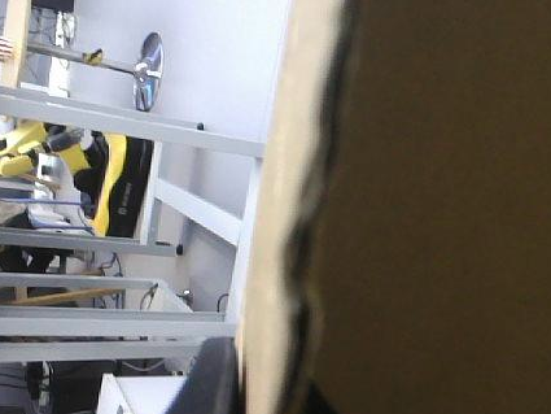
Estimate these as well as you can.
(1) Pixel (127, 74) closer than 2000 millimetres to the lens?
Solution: No.
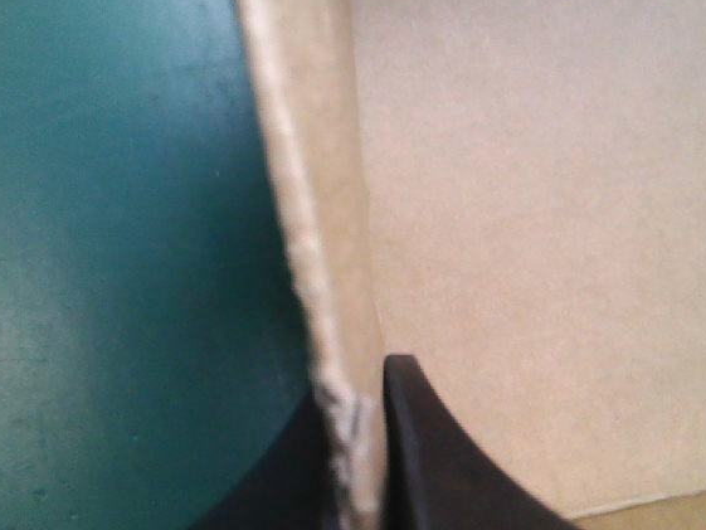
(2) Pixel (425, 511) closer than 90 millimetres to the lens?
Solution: Yes.
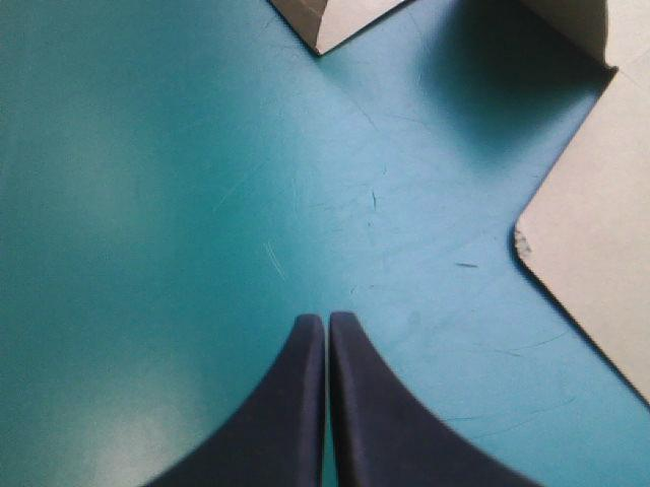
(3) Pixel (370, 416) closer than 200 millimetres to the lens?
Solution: Yes.
